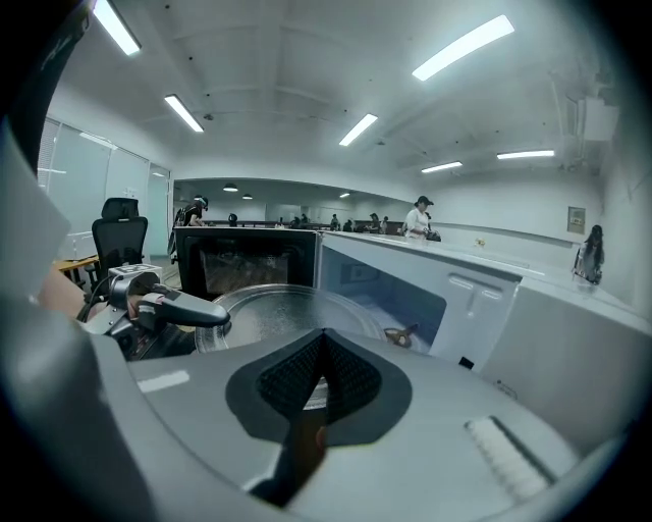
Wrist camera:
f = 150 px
The distance from the camera to the spot at pixel 227,198 is 4.20 m.
The camera sees the spot at pixel 267,348 at a depth of 0.08 m.
The camera sees the spot at pixel 315,247 at a depth of 0.36 m.
Along the optical axis, the spot at pixel 445,144 lies beyond the spot at pixel 218,240 by 2.58 m.
The z-distance from the camera to the spot at pixel 313,215 is 4.99 m.
The spot at pixel 296,211 has a depth from the camera of 4.80 m.
